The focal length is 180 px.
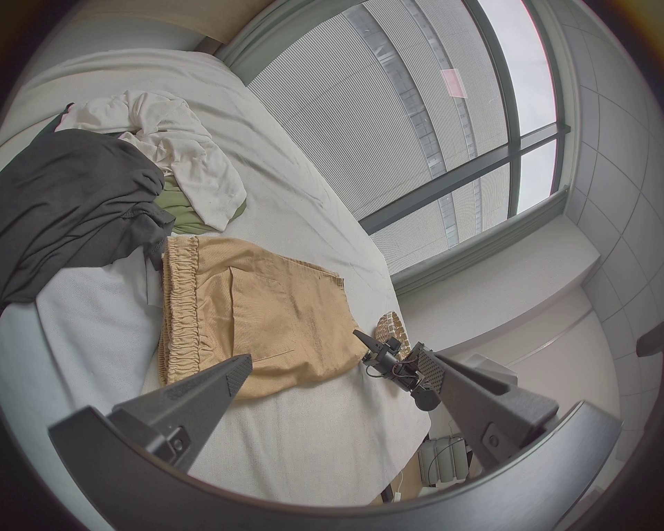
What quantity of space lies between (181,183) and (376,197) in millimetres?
1381

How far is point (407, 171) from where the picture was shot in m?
1.218

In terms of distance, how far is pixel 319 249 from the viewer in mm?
543

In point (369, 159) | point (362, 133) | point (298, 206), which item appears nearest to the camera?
point (298, 206)

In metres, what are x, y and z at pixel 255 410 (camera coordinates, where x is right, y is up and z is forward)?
(-0.100, -0.191, 0.184)

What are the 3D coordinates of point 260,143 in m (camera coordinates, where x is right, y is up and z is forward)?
(-0.235, 0.408, 0.501)

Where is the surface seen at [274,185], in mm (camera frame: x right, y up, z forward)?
(-160, 228, 473)

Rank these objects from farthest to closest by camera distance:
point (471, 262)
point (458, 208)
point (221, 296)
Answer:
point (471, 262), point (458, 208), point (221, 296)

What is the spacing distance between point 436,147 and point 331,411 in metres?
1.609

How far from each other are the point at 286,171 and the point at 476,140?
5.029 feet

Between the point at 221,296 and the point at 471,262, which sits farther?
the point at 471,262

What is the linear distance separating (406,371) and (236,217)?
0.499m

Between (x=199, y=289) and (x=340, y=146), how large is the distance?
4.008 feet

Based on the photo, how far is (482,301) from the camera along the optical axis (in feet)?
5.131

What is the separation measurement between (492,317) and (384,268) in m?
1.361

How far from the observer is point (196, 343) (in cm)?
13.5

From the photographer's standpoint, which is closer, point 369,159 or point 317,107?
point 317,107

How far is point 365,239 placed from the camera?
128.2cm

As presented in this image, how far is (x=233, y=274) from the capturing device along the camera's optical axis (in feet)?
0.681

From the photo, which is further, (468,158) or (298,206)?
(468,158)

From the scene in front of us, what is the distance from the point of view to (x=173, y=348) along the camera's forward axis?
0.113 meters

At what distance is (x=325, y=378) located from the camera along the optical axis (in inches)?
12.05

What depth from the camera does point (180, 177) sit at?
0.200 metres
